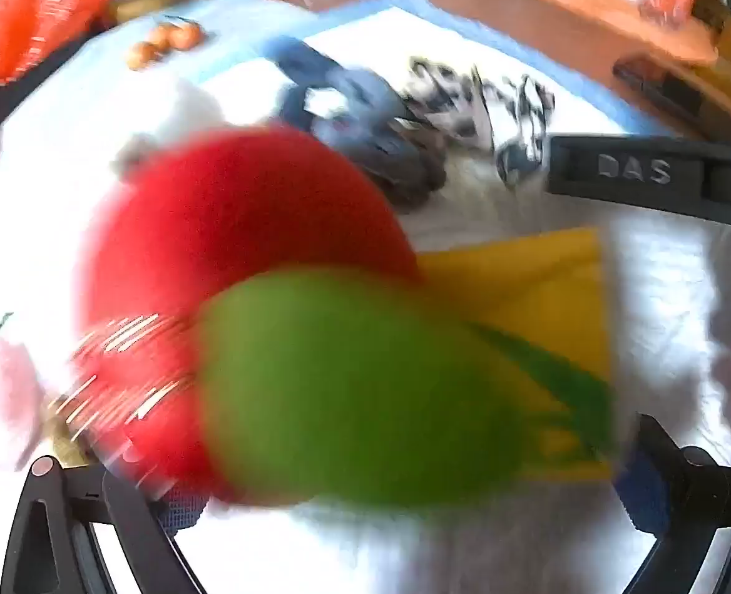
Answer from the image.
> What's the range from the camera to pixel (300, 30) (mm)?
Its depth is about 263 mm.
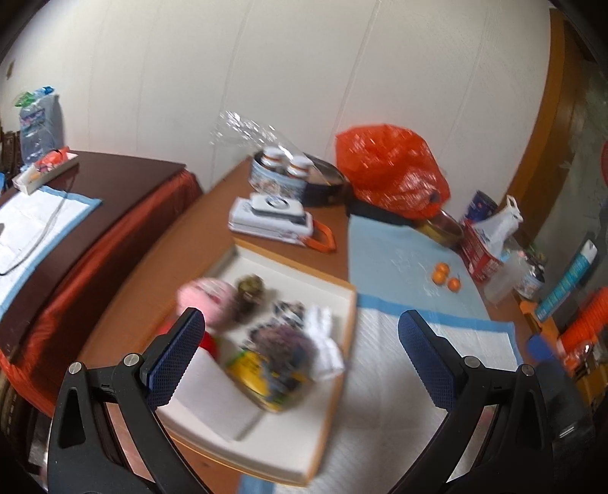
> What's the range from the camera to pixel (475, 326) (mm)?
Its depth is about 378 mm.
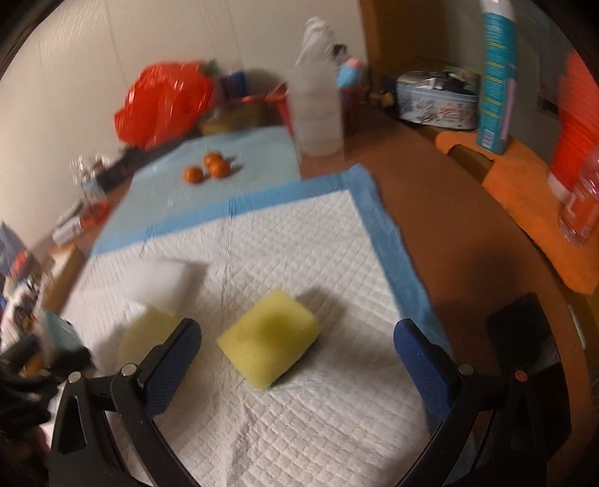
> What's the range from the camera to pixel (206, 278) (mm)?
Its depth is about 208 mm.
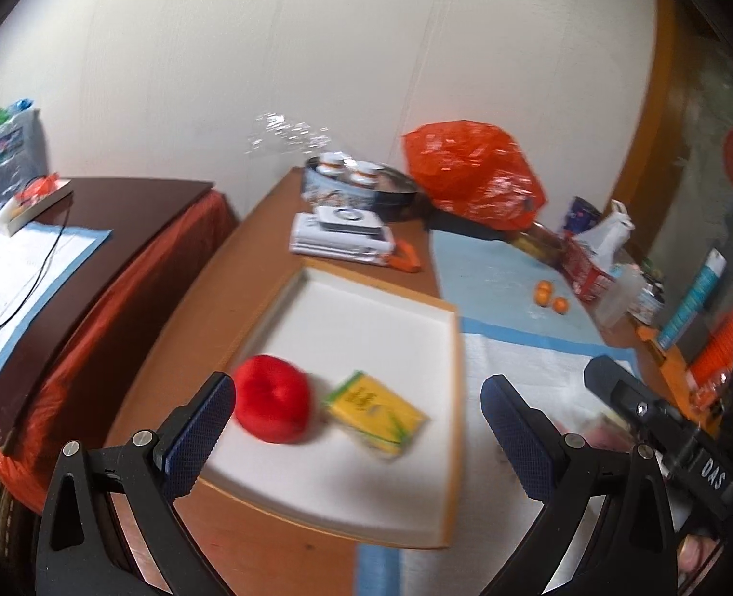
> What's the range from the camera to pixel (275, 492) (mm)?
Its depth is about 179 mm.
